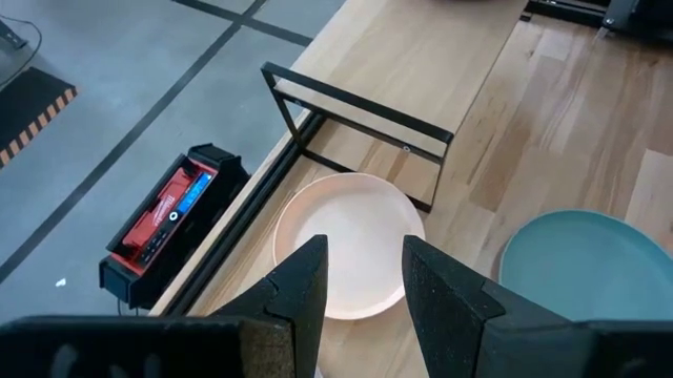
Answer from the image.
The in-plane displacement between the gripper axis and the blue plate at (x=583, y=264) amounts to 26.9 centimetres to the right and 15.4 centimetres down.
The distance separating the pale pink plate at (x=351, y=206) from the fingertips is 35.0 centimetres.
Along the tool axis, the blue plate at (x=583, y=264) sits beyond the tool tip by 23.9 centimetres.
